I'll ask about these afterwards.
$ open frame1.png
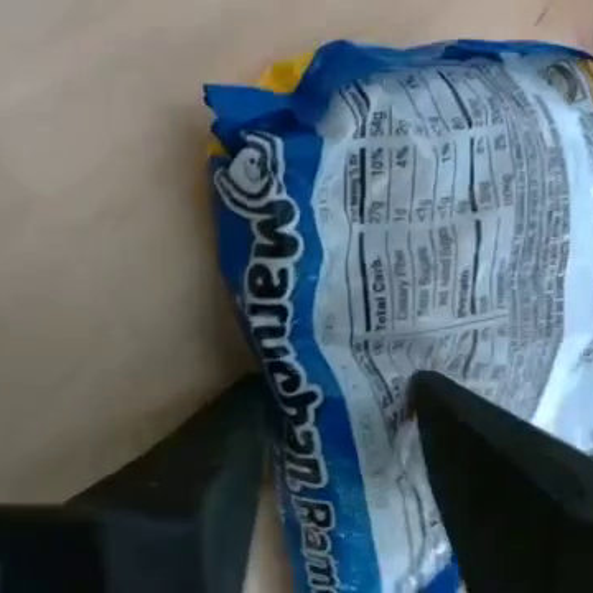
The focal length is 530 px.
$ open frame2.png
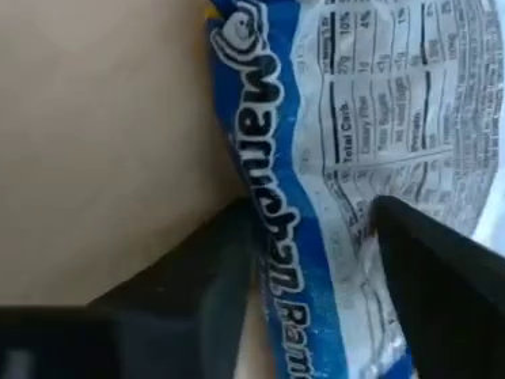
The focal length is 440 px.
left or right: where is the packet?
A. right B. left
A
